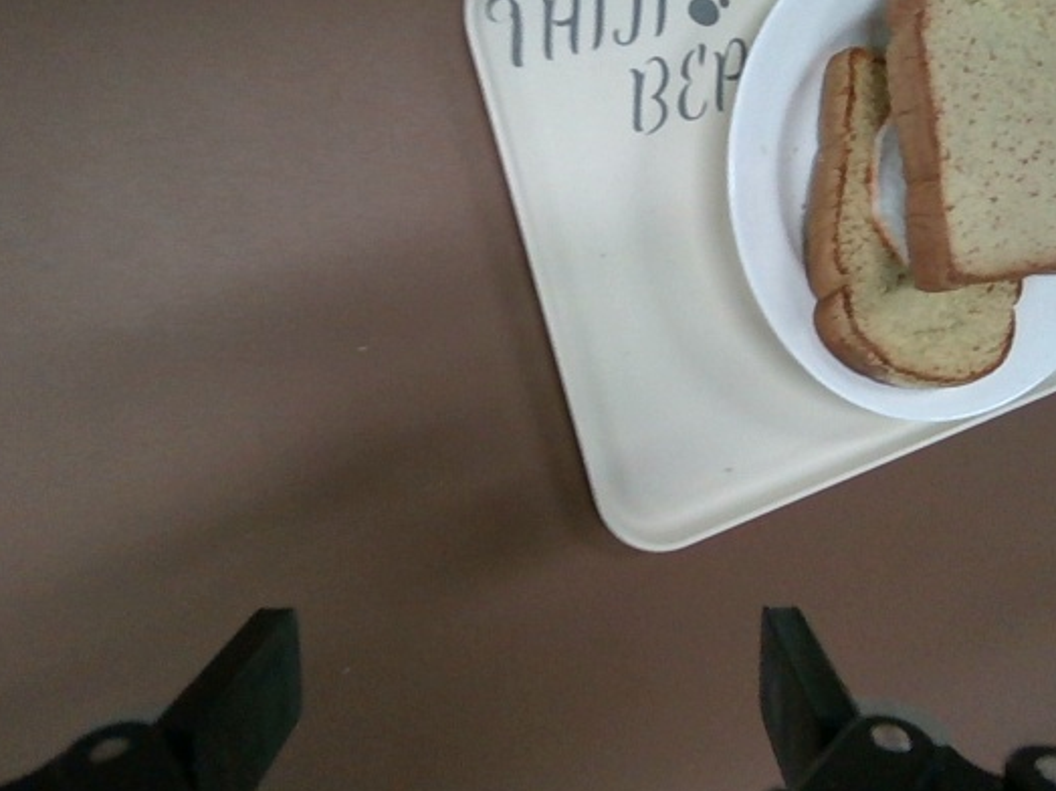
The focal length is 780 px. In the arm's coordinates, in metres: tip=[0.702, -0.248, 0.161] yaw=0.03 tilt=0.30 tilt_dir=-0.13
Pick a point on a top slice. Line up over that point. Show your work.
Top slice: pixel (1004, 107)
Spot straight below the gripper: (436, 429)
Gap right in the picture ≈ 0.229 m
Gap up in the picture ≈ 0.126 m
Picture right, in the arm's axes = (cos(yaw), sin(yaw)) = (cos(0.03), sin(0.03)) = (1.000, 0.030)
Picture up, in the arm's axes = (-sin(yaw), cos(yaw)) = (-0.030, 1.000)
Move = gap right · picture right + gap up · picture up = 0.229 · (1.000, 0.030) + 0.126 · (-0.030, 1.000) = (0.225, 0.133) m
Goal = tip + move = (0.702, -0.248) + (0.225, 0.133) = (0.927, -0.115) m
Length of the move = √(0.225² + 0.133²) = 0.261 m
Lined up already (within 0.02 m)? 0.261 ≥ 0.02, so no
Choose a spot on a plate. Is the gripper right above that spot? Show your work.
Plate: pixel (778, 198)
Spot straight below the gripper: (436, 429)
Gap right in the picture ≈ 0.156 m
Gap up in the picture ≈ 0.092 m
Picture right, in the arm's axes = (cos(yaw), sin(yaw)) = (cos(0.03), sin(0.03)) = (1.000, 0.030)
Picture up, in the arm's axes = (-sin(yaw), cos(yaw)) = (-0.030, 1.000)
Move = gap right · picture right + gap up · picture up = 0.156 · (1.000, 0.030) + 0.092 · (-0.030, 1.000) = (0.153, 0.097) m
Goal = tip + move = (0.702, -0.248) + (0.153, 0.097) = (0.855, -0.151) m
Length of the move = √(0.153² + 0.097²) = 0.181 m
Lined up (within 0.02 m)? 0.181 ≥ 0.02, so no
